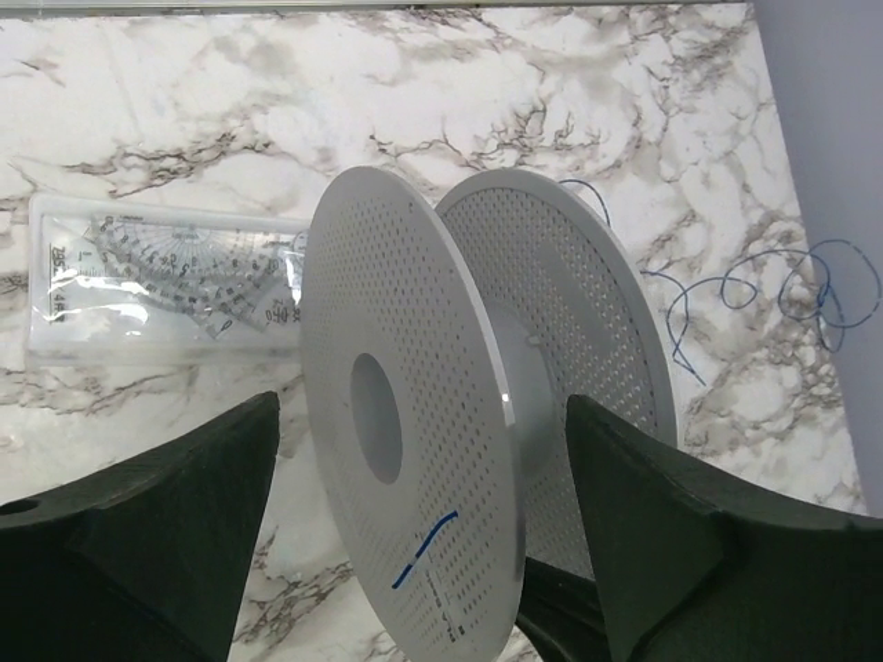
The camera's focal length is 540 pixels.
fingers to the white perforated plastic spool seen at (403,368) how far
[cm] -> Looks like 3.8 centimeters.
